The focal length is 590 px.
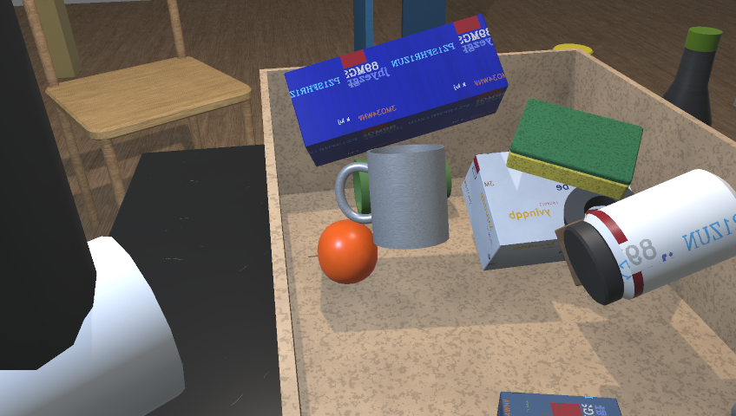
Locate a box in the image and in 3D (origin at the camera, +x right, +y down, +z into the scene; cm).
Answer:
[397, 90], at (2.7, -10.6, 53.3)

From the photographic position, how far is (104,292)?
298mm

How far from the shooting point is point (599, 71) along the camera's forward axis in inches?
27.32

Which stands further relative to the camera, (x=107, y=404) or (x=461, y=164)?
(x=461, y=164)

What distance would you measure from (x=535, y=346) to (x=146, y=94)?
1343 millimetres

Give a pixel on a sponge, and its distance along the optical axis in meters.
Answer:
(575, 148), 0.561 meters

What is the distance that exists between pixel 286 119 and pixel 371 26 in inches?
64.92

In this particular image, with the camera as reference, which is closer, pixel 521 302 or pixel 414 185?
pixel 414 185

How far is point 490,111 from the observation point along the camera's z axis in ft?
1.928

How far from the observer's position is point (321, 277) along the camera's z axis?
0.625 metres

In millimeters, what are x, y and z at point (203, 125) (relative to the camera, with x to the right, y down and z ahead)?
(-708, -357, 2545)

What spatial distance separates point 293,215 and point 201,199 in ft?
0.437

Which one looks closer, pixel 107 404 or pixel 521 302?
pixel 107 404

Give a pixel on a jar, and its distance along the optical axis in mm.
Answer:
(653, 237), 415 mm

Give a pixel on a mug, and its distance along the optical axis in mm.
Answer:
(402, 195), 542 mm

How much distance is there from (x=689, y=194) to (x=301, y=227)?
421 mm

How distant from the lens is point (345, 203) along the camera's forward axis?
0.593m

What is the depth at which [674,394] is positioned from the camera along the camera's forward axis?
0.487 m

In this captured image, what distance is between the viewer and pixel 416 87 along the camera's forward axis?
0.532 m

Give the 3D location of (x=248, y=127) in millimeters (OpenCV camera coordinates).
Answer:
(-332, -223, 1645)

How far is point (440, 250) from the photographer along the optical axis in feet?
2.181
